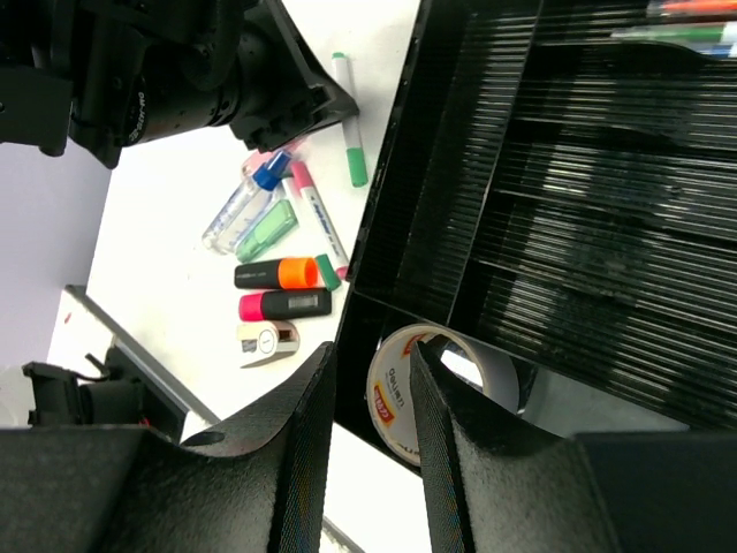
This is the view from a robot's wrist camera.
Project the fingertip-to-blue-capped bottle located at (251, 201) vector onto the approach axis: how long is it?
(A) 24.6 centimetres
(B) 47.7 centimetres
A
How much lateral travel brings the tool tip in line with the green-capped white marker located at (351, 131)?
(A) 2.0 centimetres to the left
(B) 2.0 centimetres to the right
A
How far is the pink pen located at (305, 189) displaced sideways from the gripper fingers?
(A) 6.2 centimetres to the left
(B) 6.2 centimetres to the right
A
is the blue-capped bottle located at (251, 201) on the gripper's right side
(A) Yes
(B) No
B
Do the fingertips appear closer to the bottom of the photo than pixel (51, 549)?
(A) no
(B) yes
A
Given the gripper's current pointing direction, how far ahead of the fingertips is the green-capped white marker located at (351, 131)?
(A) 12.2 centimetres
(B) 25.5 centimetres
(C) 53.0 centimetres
B
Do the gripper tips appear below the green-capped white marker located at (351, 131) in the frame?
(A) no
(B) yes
B
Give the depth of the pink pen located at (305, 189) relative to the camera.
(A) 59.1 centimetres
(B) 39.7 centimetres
B
